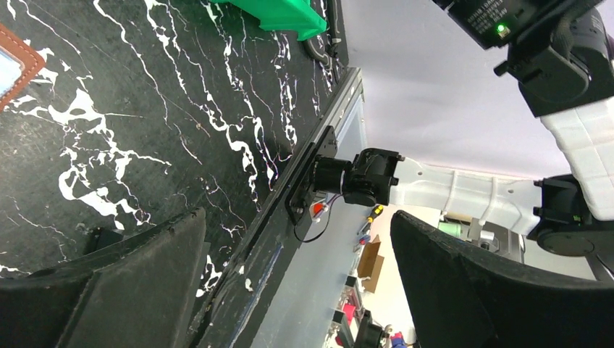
Operator: Who is nearer to the camera, the spot at 80,159 or the spot at 520,114?
Robot: The spot at 80,159, by the look of it.
Operator: Is the spot at 439,145 nearer the camera than the spot at 279,54, or is it the reverse?
Robot: I'd say the spot at 279,54.
Operator: What's the depth to the spot at 567,249? A rough figure will do.
Robot: Close to 0.39 m.
